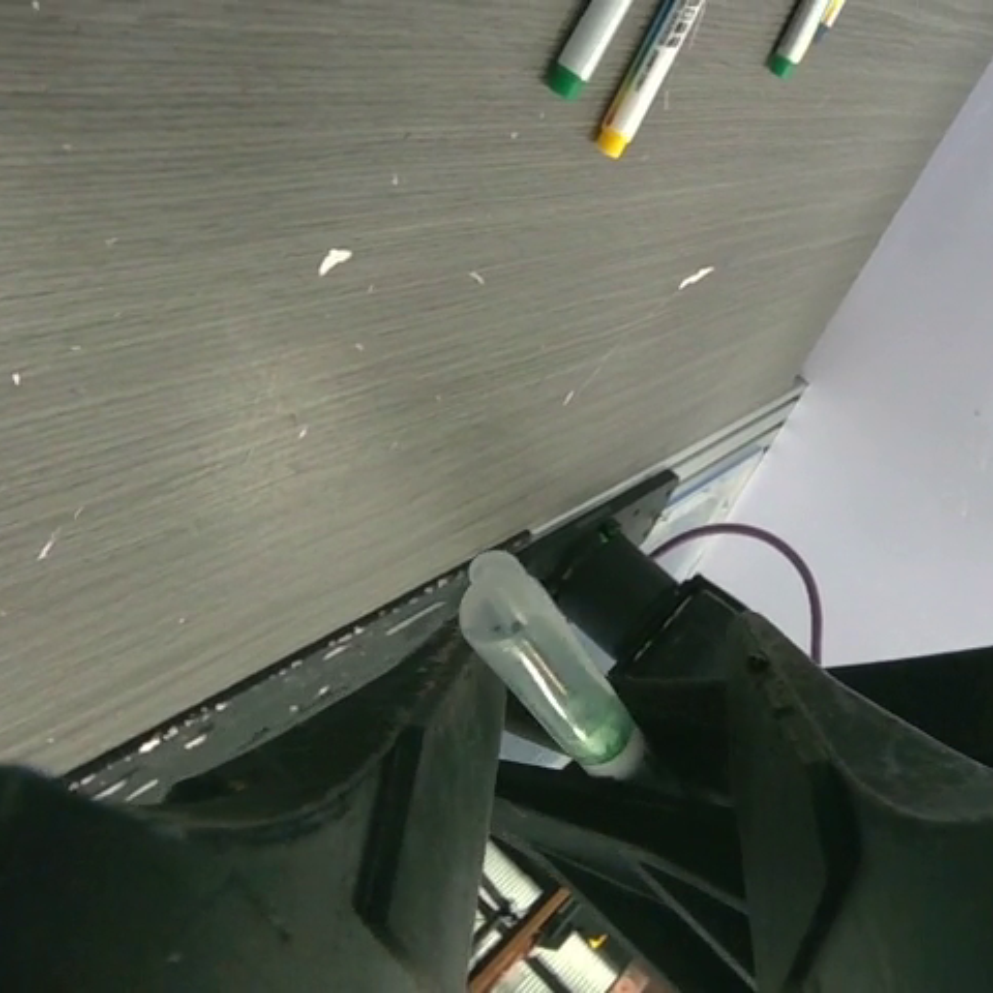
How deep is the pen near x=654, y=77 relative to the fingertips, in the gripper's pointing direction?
Approx. 20.6 cm.
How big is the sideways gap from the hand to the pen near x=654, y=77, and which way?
Best guess: 1.2 cm to the right.
